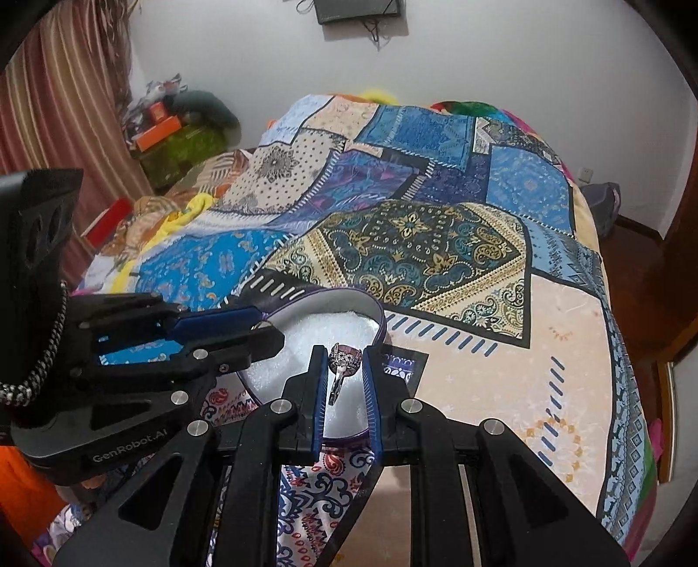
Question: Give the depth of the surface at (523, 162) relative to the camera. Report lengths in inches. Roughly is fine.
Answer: 17 inches

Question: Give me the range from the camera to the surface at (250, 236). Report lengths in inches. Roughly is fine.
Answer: 12 inches

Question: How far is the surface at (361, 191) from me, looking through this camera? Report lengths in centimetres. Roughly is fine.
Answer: 36 centimetres

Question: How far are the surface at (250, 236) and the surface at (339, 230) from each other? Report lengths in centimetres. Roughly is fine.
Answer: 12 centimetres

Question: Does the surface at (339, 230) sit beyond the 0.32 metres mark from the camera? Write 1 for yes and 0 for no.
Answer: 0

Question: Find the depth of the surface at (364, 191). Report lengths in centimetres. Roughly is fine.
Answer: 35 centimetres

